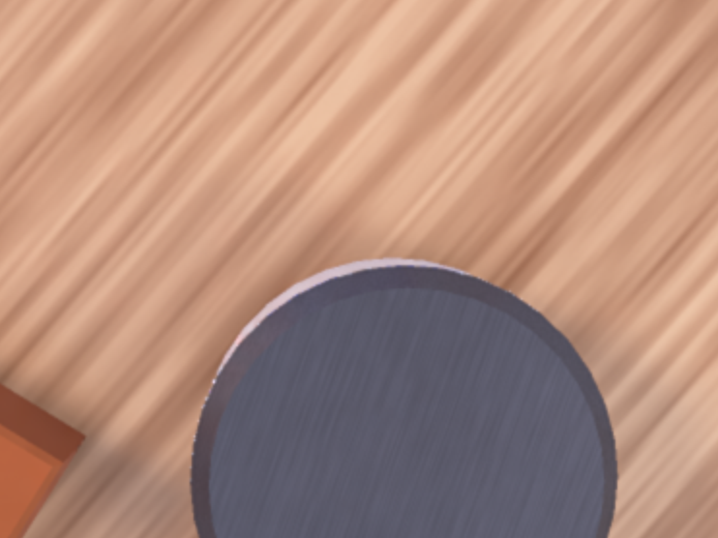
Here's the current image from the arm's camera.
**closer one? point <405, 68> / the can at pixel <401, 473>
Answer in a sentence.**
Checking point <405, 68> against the can at pixel <401, 473>, the one with less depth is the can at pixel <401, 473>.

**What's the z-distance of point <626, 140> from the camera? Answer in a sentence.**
The range from the camera to point <626, 140> is 232 mm.

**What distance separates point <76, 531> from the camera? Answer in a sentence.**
The distance from the camera to point <76, 531> is 229 mm.

